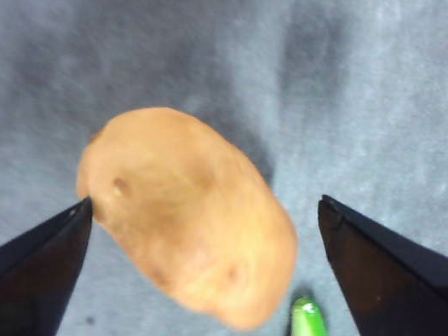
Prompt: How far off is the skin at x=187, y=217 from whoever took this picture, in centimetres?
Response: 12.5 cm

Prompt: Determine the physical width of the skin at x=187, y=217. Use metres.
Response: 0.056 m

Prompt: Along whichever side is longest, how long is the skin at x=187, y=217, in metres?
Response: 0.097 m

